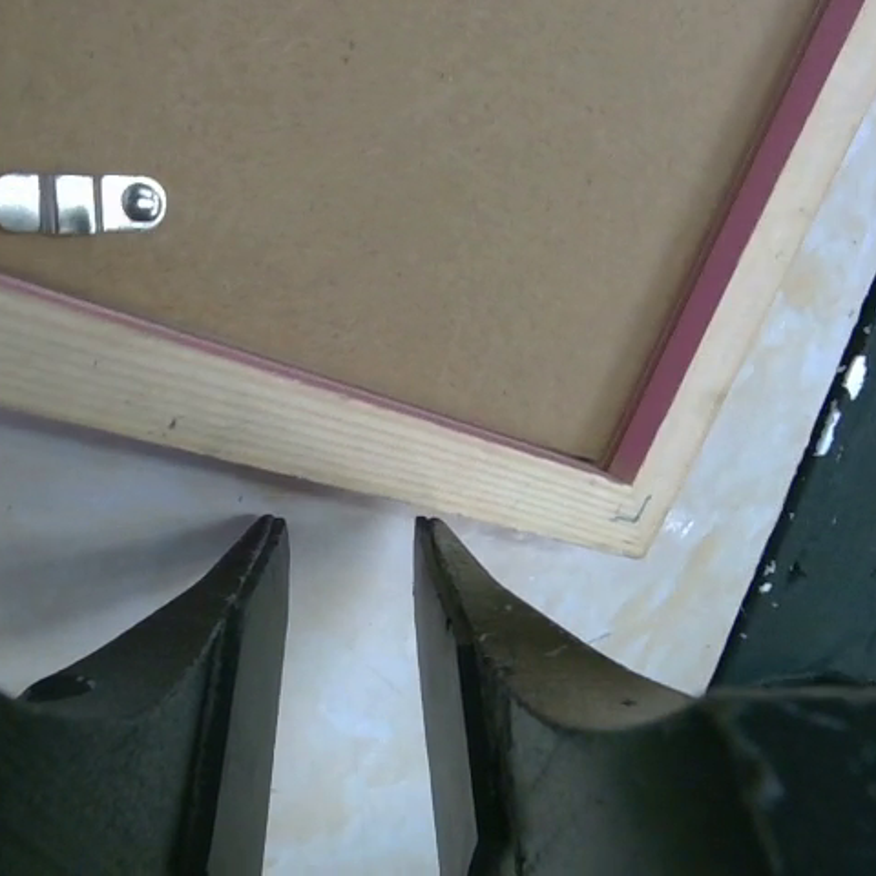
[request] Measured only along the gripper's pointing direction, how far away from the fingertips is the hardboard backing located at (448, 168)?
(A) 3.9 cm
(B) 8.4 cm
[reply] A
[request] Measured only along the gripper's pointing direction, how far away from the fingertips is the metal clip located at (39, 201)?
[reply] 1.3 cm.
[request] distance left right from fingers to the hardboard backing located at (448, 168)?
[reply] 1.6 cm to the right.
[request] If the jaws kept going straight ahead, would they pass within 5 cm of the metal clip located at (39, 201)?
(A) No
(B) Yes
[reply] A
